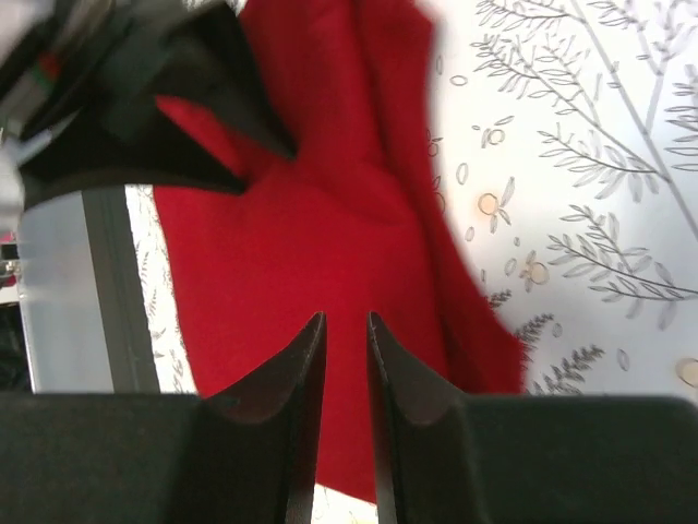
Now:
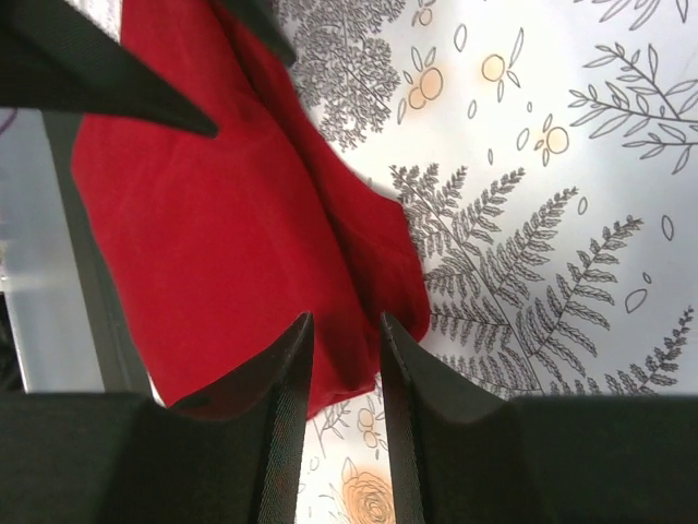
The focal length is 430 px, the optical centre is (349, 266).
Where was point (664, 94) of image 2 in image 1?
[622, 254]
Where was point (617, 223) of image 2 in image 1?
[584, 349]
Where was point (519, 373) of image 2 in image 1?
hidden
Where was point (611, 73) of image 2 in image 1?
[581, 229]
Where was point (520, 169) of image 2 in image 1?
[507, 291]
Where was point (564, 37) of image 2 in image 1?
[546, 192]
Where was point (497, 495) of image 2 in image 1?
on the gripper
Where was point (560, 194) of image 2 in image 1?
[539, 318]
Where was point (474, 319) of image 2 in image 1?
hidden
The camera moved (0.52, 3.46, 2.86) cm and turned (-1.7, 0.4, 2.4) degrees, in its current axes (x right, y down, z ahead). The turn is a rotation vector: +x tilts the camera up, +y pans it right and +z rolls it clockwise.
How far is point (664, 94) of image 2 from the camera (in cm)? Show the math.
Same point in image 1: (622, 254)
Lens distortion: small
Without the rotation = (622, 254) rotated by (1.7, -0.4, -2.4) degrees = (617, 230)
Parallax in y = 230 - 94 = 136 px
Pixels from centre = 230 - 266 = -36 px
Depth = (focal length * move down - pixels from centre * move ahead) / parallax = (430 * 3.46 - (-36) * 2.86) / 136 = (1487.8 - (-102.96)) / 136 = 1590.76 / 136 = 11.7 cm
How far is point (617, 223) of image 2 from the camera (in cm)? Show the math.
Same point in image 1: (584, 349)
Lens distortion: small
Without the rotation = (584, 349) rotated by (1.7, -0.4, -2.4) degrees = (582, 326)
Parallax in y = 326 - 223 = 103 px
Pixels from centre = 326 - 266 = 60 px
Depth = (focal length * move down - pixels from centre * move ahead) / parallax = (430 * 3.46 - 60 * 2.86) / 103 = (1487.8 - 171.6) / 103 = 1316.2 / 103 = 12.8 cm
